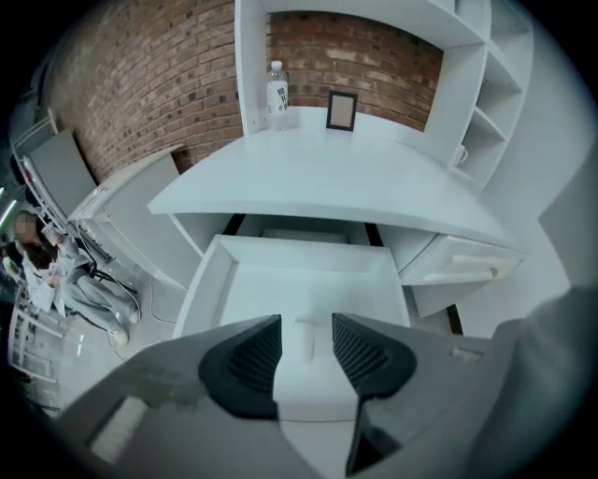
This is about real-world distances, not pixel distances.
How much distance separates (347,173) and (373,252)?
0.148m

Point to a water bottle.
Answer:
(276, 90)

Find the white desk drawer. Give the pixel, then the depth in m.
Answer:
(209, 281), 0.215 m

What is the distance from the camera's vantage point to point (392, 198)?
12.7 centimetres

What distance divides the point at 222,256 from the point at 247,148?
0.219 metres

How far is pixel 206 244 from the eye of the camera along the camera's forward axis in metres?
0.235

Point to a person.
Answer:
(83,290)

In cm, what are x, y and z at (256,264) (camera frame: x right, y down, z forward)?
(-9.4, 4.6, 28.3)

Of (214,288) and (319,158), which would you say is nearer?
(319,158)

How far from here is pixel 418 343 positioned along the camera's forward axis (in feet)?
0.147

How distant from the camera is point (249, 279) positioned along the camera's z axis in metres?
0.276

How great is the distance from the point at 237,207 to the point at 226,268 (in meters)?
0.199

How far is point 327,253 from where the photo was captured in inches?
9.58

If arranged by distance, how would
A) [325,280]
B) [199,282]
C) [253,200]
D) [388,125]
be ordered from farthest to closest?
[388,125] > [325,280] > [199,282] > [253,200]

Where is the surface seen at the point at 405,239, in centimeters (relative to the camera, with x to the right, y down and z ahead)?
(18.0, -0.6, 21.4)

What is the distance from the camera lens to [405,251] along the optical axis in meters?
0.209

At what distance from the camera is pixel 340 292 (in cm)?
26.5

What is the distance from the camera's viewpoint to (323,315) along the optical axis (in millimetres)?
239

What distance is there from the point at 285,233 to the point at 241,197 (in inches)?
15.94

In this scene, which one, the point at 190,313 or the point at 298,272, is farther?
the point at 298,272

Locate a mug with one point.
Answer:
(460, 152)
